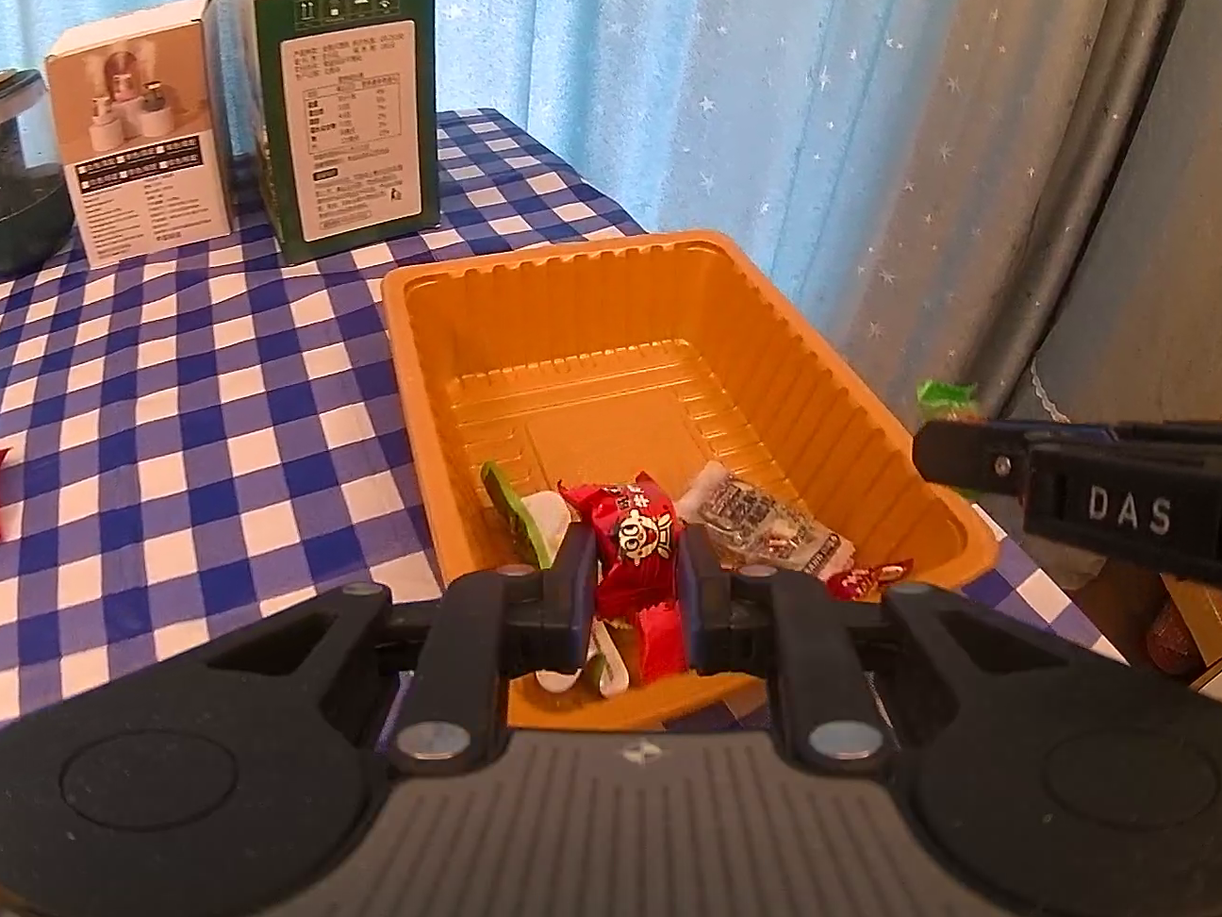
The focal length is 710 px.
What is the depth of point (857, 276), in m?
1.214
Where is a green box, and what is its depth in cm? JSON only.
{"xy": [337, 37], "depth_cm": 39.3}
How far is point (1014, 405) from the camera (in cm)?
122.6
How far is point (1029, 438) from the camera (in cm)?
15.7
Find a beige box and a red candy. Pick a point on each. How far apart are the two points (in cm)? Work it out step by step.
Beige box: at (138, 105), depth ≈ 39.9 cm
Red candy: at (635, 522), depth ≈ 15.0 cm
Offset across the image ≈ 43.6 cm
Depth offset = 39.9 − 15.0 = 24.9 cm
Straight-line distance = √(offset across the image² + depth offset²) = √(43.6² + 24.9²) = 50.2 cm
